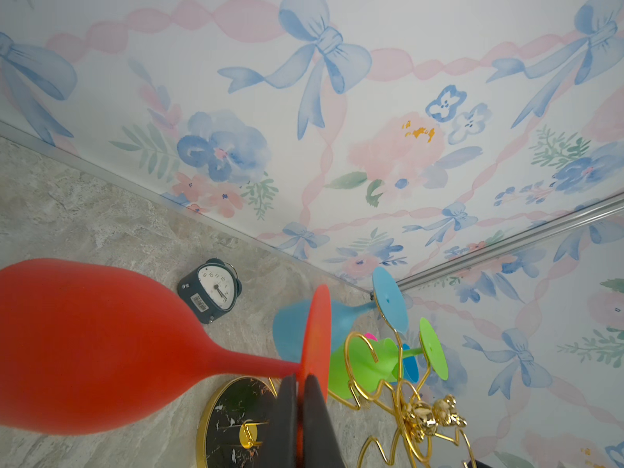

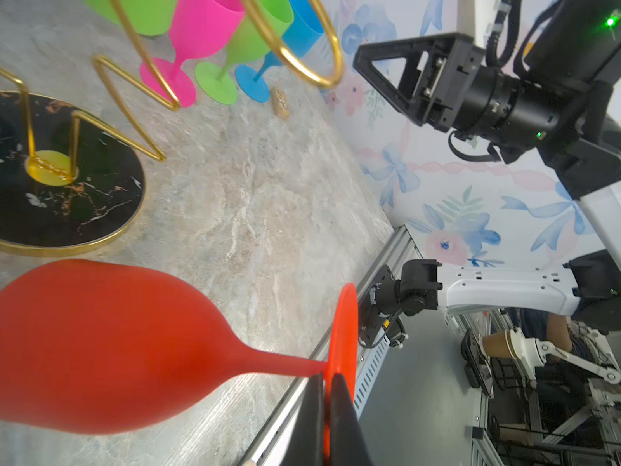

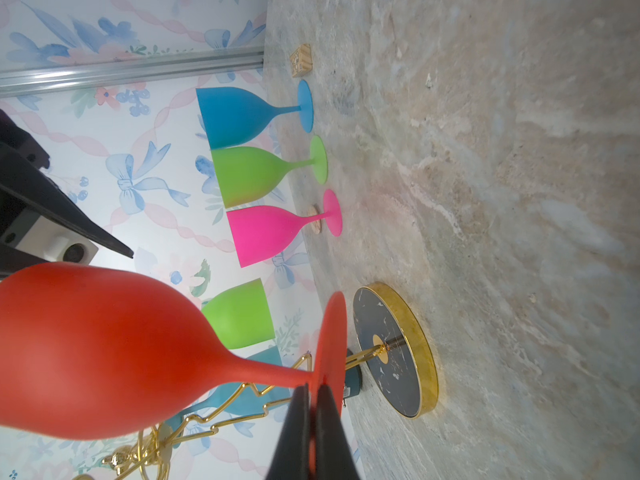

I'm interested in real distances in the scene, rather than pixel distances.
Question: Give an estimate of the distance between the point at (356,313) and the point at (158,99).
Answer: about 27.4 inches

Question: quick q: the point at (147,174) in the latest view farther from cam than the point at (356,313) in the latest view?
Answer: yes

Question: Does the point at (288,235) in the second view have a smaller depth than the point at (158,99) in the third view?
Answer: yes

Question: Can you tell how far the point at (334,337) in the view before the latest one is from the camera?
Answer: about 3.8 inches

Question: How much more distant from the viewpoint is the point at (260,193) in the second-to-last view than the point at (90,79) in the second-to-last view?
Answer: about 4.7 inches

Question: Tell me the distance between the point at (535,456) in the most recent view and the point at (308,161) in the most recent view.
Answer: about 16.1 inches

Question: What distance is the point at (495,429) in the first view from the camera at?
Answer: about 28.5 inches

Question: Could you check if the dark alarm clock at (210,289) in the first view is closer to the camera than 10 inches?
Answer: no

